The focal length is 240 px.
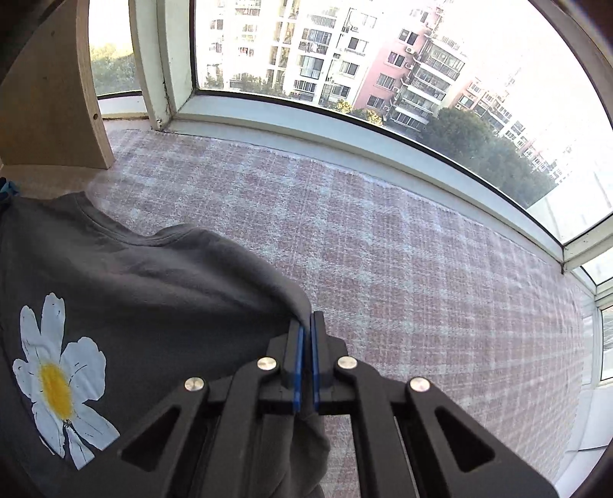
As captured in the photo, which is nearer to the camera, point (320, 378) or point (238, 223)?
point (320, 378)

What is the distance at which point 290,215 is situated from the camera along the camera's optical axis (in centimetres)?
17.5

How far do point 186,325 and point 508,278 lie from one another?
1.043ft

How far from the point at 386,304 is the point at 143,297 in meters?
0.165

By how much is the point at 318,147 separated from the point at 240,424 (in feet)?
0.724

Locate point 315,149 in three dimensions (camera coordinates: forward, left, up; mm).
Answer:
(207, -8, 101)

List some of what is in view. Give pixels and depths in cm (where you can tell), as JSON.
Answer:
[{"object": "window", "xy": [345, 58]}, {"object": "pink plaid mat", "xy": [383, 245], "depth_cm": 18.0}, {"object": "dark grey daisy T-shirt", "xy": [134, 291], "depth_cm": 11.9}]

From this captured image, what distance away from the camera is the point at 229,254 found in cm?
13.2

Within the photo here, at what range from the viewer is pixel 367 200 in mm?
195

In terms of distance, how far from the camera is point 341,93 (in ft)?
0.640

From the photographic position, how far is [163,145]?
0.182 meters

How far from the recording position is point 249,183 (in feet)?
0.591

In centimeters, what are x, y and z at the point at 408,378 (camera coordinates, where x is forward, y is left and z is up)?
(14.3, -7.4, -8.9)

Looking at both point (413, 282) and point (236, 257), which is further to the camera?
point (413, 282)

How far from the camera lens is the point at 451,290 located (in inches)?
6.97

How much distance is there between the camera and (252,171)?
0.607ft

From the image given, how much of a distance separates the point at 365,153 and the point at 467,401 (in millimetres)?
250

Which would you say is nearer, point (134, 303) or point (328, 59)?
point (134, 303)
